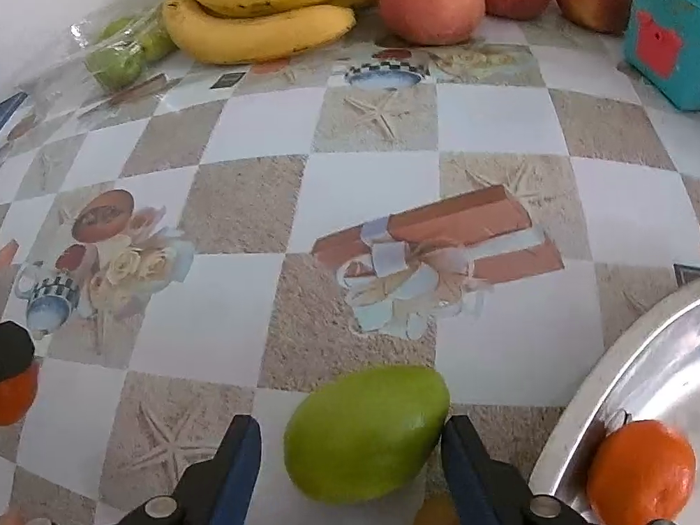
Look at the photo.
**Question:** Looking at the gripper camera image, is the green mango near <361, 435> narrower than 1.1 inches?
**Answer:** no

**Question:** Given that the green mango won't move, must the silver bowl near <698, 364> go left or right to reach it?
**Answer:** left

